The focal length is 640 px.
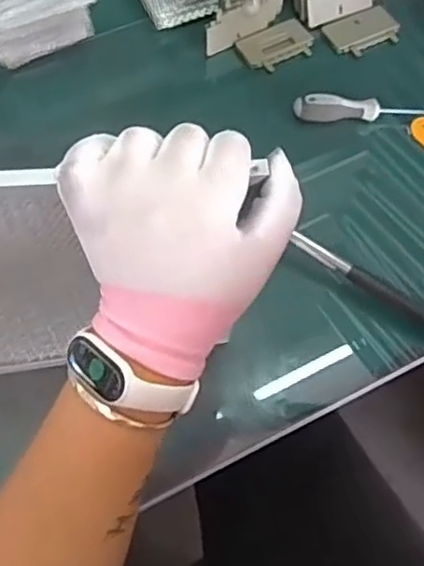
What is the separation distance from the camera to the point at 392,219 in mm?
1037

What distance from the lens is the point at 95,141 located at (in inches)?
12.33

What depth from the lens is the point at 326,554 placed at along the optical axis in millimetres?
734

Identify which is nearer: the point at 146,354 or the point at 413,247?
the point at 146,354

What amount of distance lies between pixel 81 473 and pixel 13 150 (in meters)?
0.53

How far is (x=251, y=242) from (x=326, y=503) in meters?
0.51

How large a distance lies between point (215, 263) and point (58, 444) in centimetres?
13.5

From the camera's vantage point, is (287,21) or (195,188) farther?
(287,21)

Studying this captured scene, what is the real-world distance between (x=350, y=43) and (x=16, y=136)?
1.365 ft

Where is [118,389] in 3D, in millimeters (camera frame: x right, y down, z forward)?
(-48, 53, 327)

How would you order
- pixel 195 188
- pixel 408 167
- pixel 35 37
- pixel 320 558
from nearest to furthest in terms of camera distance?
pixel 195 188 → pixel 35 37 → pixel 320 558 → pixel 408 167

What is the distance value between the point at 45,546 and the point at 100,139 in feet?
0.72

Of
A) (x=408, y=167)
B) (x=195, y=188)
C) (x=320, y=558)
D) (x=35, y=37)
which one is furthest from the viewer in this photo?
(x=408, y=167)

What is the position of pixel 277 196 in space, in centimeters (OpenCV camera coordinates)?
(3.3, -4.4, 33.0)

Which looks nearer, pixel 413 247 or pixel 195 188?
pixel 195 188

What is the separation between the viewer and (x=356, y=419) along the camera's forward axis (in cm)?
127.8

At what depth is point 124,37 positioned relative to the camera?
760 mm

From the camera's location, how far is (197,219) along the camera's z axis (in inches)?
12.24

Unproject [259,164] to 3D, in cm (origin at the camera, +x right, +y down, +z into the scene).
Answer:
(2.4, -6.1, 33.2)

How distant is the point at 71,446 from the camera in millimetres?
354

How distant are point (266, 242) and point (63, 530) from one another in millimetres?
189

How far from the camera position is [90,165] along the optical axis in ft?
1.00

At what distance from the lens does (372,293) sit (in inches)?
23.72
